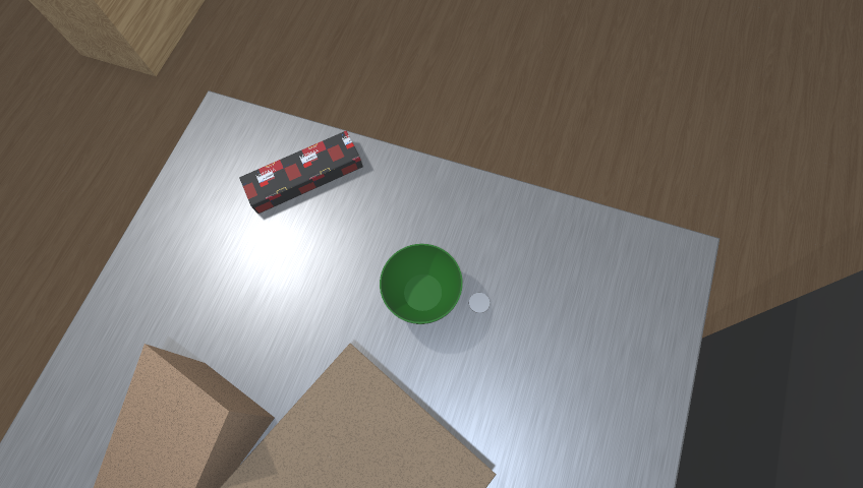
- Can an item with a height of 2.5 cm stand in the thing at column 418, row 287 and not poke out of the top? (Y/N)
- Y
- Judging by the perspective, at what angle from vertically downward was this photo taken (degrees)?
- 21°
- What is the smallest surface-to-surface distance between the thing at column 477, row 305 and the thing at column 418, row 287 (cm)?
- 2.1 cm
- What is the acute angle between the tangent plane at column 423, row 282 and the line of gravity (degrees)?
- 90°
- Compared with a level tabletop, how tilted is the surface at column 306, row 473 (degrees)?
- 0°
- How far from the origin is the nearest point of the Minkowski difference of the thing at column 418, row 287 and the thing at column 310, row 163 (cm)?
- 12.5 cm
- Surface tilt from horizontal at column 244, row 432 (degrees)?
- 90°
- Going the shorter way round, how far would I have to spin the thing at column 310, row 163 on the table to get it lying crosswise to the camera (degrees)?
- 26°
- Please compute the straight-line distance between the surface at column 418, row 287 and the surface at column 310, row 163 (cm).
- 18.2 cm
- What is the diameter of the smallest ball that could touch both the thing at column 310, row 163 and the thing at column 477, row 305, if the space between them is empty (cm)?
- 19.3 cm
